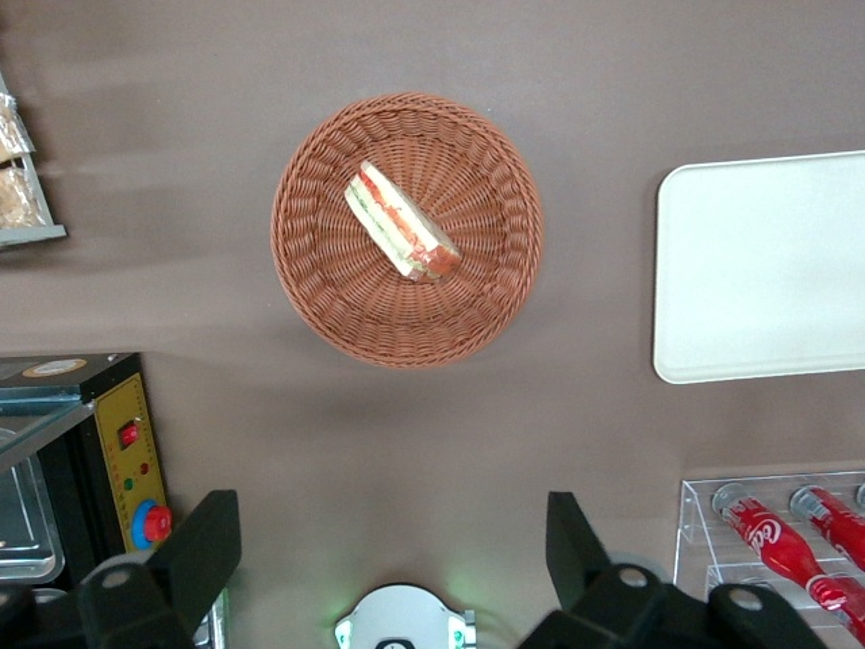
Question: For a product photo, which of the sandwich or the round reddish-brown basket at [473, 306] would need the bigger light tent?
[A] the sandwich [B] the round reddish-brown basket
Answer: [B] the round reddish-brown basket

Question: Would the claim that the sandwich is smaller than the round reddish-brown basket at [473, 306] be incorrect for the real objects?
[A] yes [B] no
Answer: [B] no

